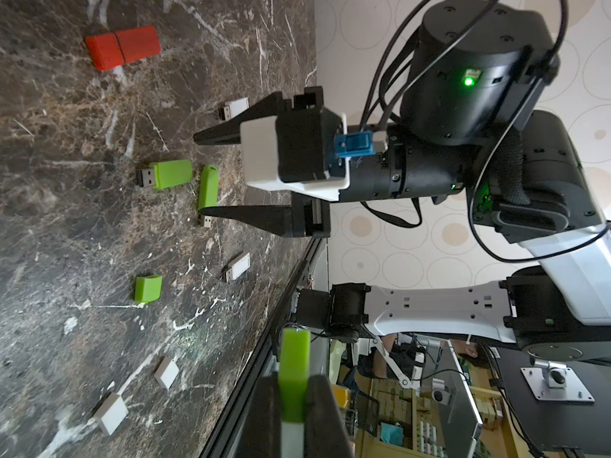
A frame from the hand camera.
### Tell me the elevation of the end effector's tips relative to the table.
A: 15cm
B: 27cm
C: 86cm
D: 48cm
A

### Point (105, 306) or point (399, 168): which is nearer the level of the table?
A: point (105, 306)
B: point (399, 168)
A

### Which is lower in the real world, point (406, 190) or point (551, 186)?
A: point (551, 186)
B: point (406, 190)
B

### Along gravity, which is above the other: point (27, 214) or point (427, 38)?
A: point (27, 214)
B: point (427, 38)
B

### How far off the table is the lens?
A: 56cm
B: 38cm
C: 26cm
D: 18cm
D

